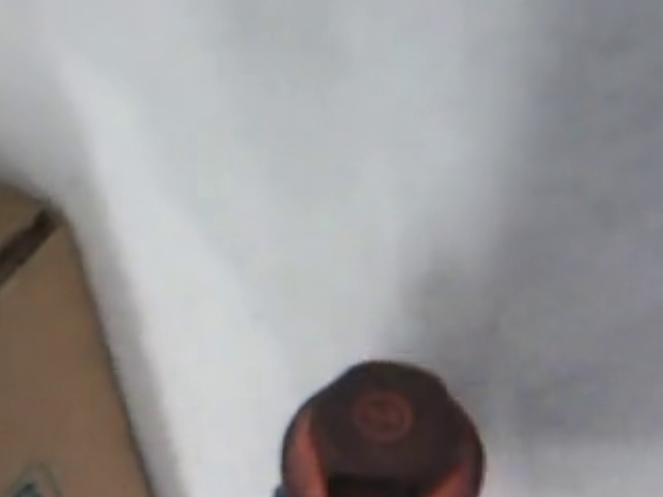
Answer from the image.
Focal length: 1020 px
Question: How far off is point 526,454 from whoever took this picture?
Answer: 0.114 metres.

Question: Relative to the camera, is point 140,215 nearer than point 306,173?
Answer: No.

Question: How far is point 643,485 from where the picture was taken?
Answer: 0.107 metres.

